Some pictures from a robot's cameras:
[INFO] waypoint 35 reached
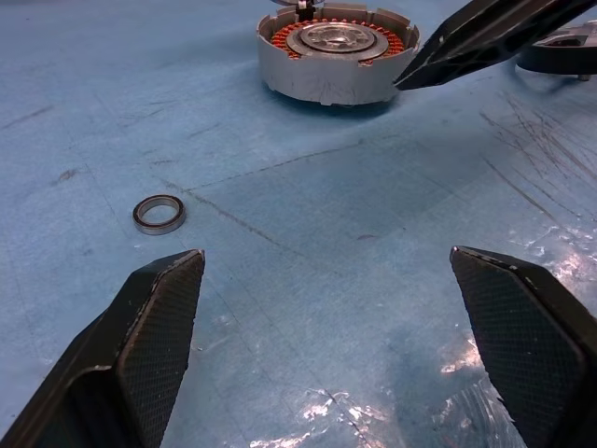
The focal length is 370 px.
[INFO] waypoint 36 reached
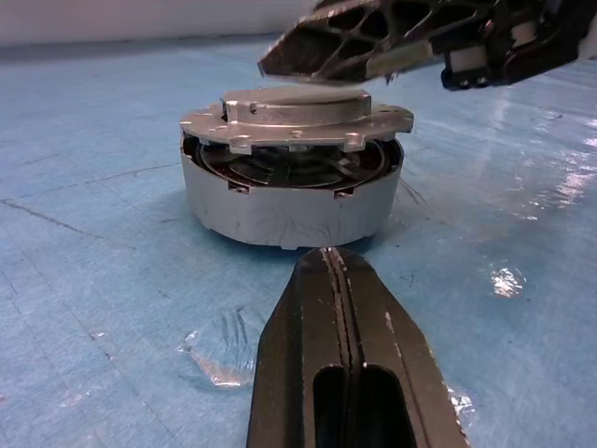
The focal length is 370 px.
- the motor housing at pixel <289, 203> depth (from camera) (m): 0.127
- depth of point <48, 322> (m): 0.113
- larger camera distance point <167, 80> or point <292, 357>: point <167, 80>
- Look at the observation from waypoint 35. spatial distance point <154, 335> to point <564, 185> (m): 0.192
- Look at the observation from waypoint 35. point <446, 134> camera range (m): 0.199
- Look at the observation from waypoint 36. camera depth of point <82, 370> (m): 0.100
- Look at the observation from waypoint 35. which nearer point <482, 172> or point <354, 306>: point <354, 306>
